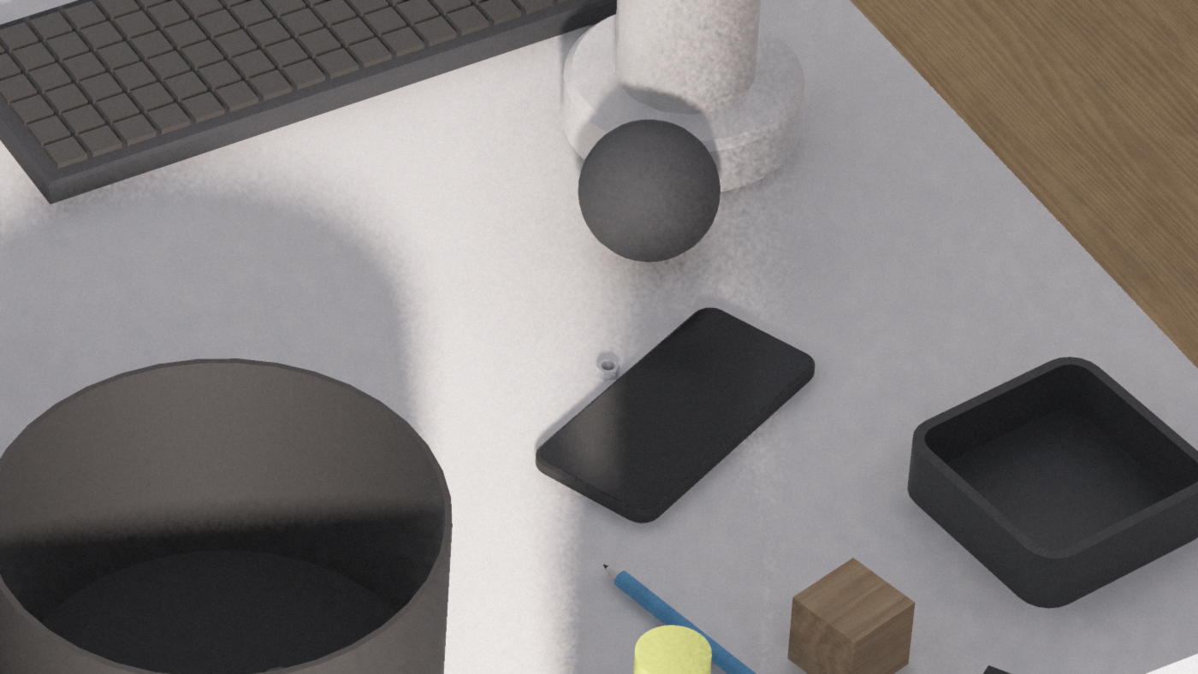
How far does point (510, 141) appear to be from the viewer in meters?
2.428

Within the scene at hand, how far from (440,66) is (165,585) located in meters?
0.397

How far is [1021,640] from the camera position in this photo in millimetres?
2172

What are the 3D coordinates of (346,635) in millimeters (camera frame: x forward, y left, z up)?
(2153, 112, -133)

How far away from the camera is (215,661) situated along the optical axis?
2.138 m

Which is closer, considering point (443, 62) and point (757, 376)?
point (757, 376)

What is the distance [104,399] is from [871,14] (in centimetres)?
175.2

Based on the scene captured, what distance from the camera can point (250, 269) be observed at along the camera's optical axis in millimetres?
2347

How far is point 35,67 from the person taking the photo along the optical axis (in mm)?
2434

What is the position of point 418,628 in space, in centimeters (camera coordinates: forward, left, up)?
(202.6, 7.6, -12.2)

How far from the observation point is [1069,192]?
363.0 cm

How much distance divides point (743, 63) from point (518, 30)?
0.144 m

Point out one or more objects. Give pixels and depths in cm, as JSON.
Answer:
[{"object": "ball", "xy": [649, 190], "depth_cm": 231.3}, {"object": "tray", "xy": [1057, 481], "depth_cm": 224.8}]

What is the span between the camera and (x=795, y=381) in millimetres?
2287

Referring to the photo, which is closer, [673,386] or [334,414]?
[334,414]

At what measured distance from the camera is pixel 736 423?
2262mm

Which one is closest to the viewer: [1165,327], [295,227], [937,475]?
[937,475]

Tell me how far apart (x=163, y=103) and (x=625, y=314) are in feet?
0.877
